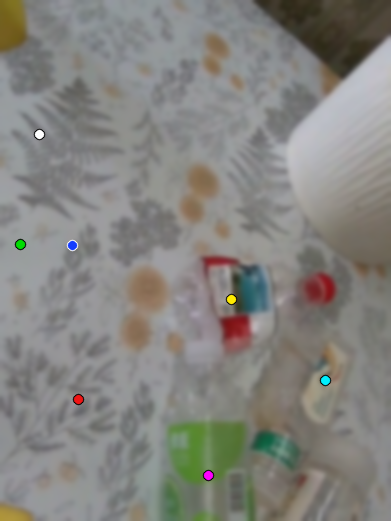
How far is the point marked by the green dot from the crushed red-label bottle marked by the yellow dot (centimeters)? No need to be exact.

19

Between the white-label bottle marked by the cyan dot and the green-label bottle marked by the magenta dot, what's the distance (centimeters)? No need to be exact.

14

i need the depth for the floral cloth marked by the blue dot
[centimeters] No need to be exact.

38

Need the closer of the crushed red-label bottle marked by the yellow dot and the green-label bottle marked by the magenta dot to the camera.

green-label bottle

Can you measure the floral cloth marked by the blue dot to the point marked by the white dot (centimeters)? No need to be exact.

11

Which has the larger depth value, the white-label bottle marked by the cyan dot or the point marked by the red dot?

white-label bottle marked by the cyan dot

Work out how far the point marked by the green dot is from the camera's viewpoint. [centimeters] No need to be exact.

36

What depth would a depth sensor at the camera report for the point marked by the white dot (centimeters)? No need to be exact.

40

